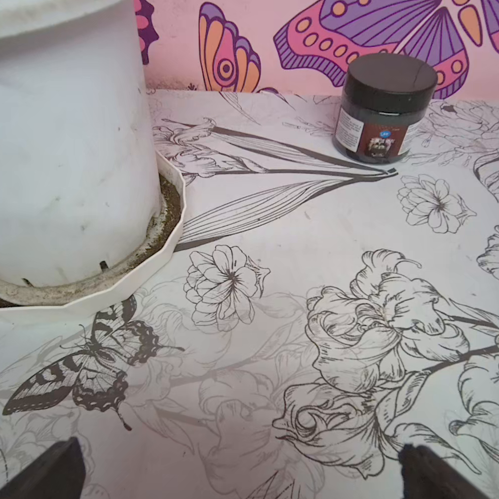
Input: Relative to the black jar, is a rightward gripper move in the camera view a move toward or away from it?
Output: toward
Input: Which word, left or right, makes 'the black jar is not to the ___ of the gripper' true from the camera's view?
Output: left
